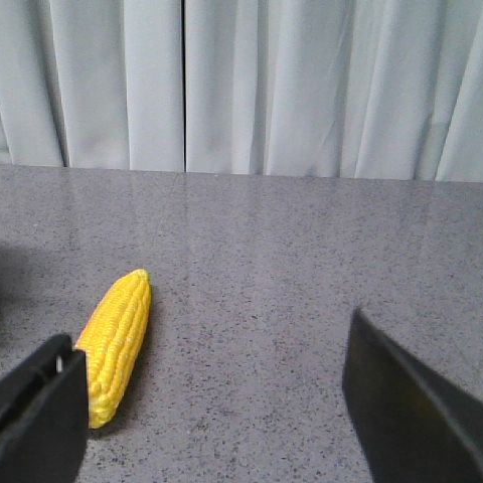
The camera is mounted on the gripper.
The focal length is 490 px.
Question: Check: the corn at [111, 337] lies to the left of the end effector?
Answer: Yes

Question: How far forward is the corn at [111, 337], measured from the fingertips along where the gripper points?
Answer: ~8.8 in

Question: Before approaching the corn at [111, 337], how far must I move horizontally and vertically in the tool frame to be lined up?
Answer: Left by 2.9 in and down by 5.4 in

